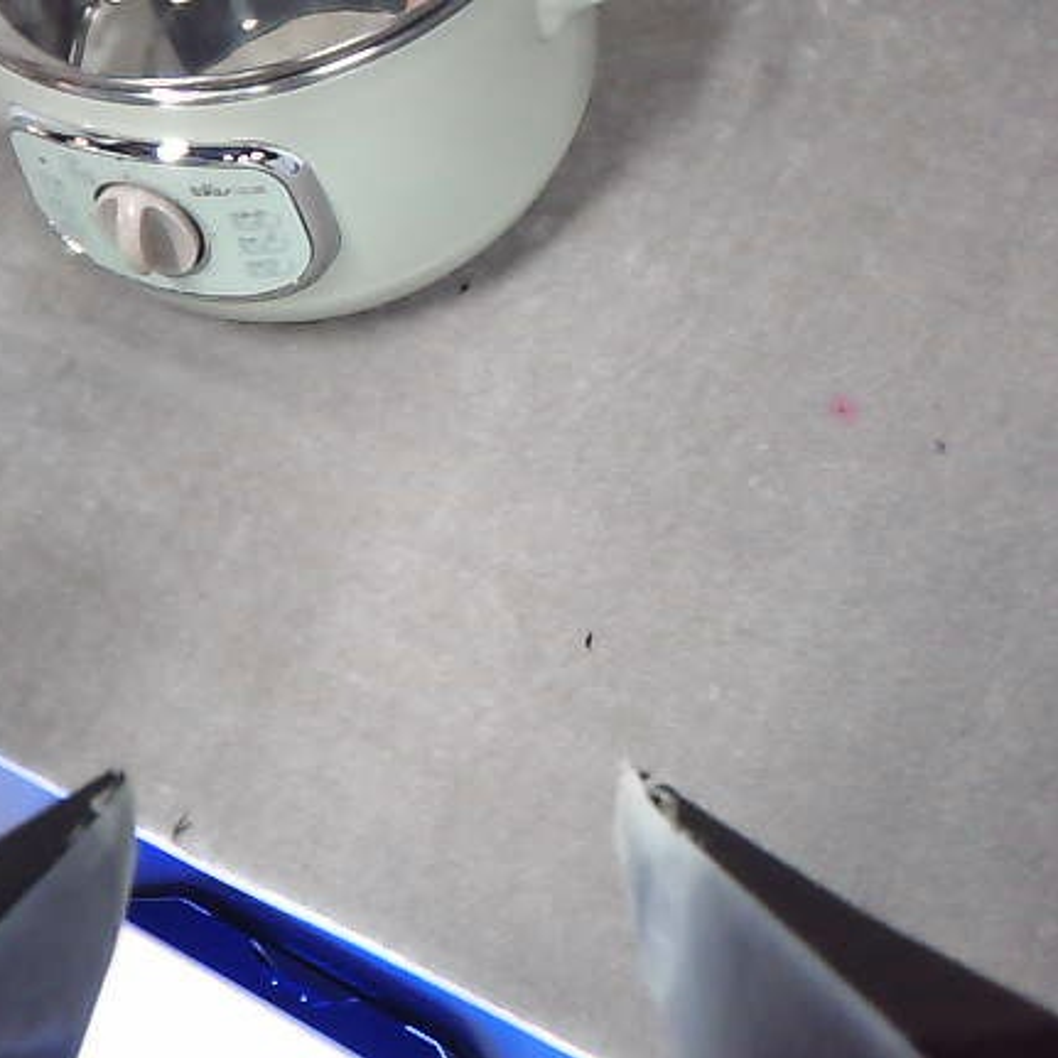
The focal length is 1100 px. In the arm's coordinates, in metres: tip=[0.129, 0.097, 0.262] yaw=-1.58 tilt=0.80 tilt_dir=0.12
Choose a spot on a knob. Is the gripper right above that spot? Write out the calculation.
Knob: pixel (148, 227)
Spot straight below the gripper: (491, 981)
Offset right in the image ≈ -0.108 m
Offset up in the image ≈ 0.243 m
Image right, in the arm's axes = (cos(yaw), sin(yaw)) = (cos(-1.58), sin(-1.58)) = (-0.009, -1.000)
Image up, in the arm's axes = (-sin(yaw), cos(yaw)) = (1.000, -0.009)
Move = offset right × image right + offset up × image up = -0.108 × (-0.009, -1.000) + 0.243 × (1.000, -0.009) = (0.244, 0.106) m
New position = tip + move = (0.129, 0.097) + (0.244, 0.106) = (0.373, 0.203) m
Distance to move = √(0.244² + 0.106²) = 0.266 m
Lined up (within 0.02 m)? 0.266 ≥ 0.02, so no
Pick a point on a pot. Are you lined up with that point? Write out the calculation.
Pot: pixel (254, 158)
Spot straight below the gripper: (491, 981)
Offset right in the image ≈ -0.063 m
Offset up in the image ≈ 0.242 m
Image right, in the arm's axes = (cos(yaw), sin(yaw)) = (cos(-1.58), sin(-1.58)) = (-0.009, -1.000)
Image up, in the arm's axes = (-sin(yaw), cos(yaw)) = (1.000, -0.009)
Move = offset right × image right + offset up × image up = -0.063 × (-0.009, -1.000) + 0.242 × (1.000, -0.009) = (0.243, 0.061) m
New position = tip + move = (0.129, 0.097) + (0.243, 0.061) = (0.372, 0.158) m
Distance to move = √(0.243² + 0.061²) = 0.251 m
Lined up (within 0.02 m)? 0.251 ≥ 0.02, so no
